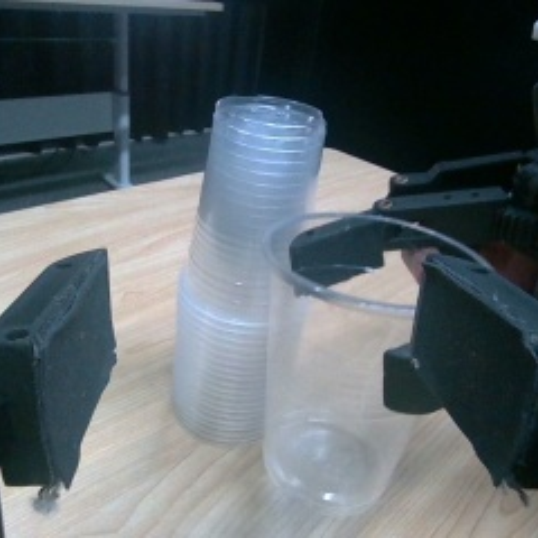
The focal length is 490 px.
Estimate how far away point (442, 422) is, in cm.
31.4
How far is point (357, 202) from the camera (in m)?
0.615
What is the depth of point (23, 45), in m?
1.792
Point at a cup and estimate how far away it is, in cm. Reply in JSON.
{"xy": [337, 436], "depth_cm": 16.1}
